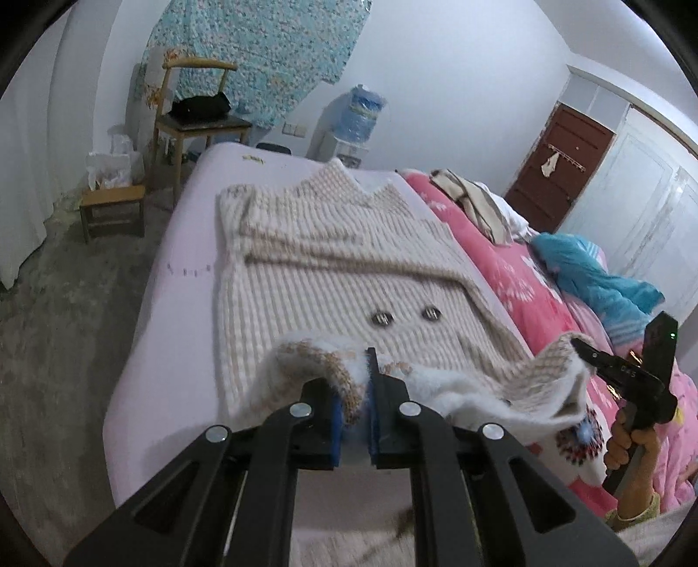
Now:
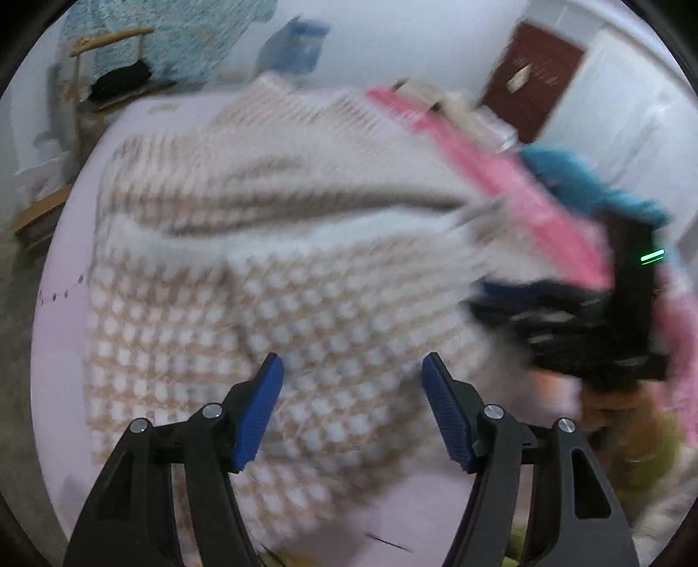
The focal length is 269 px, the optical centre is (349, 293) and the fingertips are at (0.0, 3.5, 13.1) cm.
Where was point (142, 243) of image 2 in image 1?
[262, 263]
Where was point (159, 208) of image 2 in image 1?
[273, 244]
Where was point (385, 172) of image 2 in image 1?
[415, 252]
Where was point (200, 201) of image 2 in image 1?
[298, 247]
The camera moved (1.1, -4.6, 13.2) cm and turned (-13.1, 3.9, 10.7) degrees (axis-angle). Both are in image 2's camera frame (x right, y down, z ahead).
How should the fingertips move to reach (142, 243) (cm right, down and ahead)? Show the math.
Match in image 1: (262, 263)
Lens distortion: too large to triangulate
Depth ~ 13.4 cm
Right of the camera ~ -13.3 cm
Down from the camera ~ -3.2 cm
From the fingertips = (right, down, depth) - fingertips = (-13.3, -3.2, 13.4) - (0.0, 3.5, 13.1) = (-13.3, -6.7, 0.3) cm
Would closing now pinch that exact spot? no
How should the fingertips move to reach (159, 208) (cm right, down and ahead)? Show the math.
Match in image 1: (273, 244)
Lens distortion: too large to triangulate
Depth ~ 15.5 cm
Right of the camera ~ -13.9 cm
Down from the camera ~ -6.3 cm
From the fingertips = (right, down, depth) - fingertips = (-13.9, -6.3, 15.5) - (0.0, 3.5, 13.1) = (-13.9, -9.8, 2.4) cm
Would closing now pinch that exact spot? no
